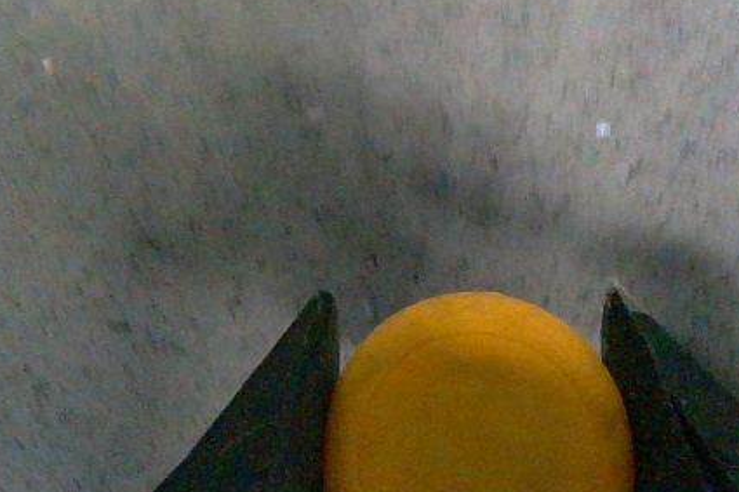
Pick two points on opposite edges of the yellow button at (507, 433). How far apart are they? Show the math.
Actual size ≈ 3.5 cm
Endpoints: (327, 433), (628, 433)
Apparent size = 628 − 327 = 301 px
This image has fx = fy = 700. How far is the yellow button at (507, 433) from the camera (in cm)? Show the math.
Distance from the camera = focal length × actual size / apparent size = 700 × 3.5 / 301 = 8.1 cm
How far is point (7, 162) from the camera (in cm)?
22.5
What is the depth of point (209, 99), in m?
0.233
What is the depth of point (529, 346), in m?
0.083
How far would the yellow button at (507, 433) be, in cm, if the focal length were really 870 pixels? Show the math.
Distance from the camera = focal length × actual size / apparent size = 870 × 3.5 / 301 = 10.1 cm
